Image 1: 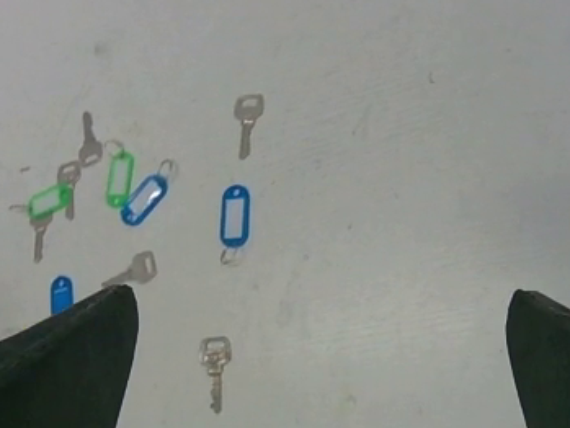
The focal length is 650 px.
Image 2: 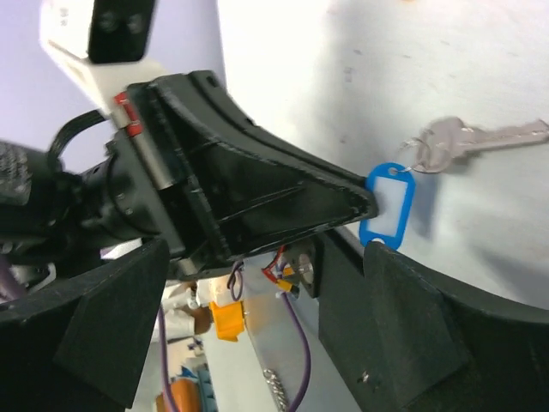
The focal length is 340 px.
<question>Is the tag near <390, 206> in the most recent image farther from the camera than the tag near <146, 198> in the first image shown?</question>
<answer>No</answer>
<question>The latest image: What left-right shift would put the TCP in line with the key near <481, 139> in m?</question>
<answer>0.086 metres right</answer>
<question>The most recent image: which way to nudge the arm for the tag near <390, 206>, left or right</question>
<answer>Right</answer>
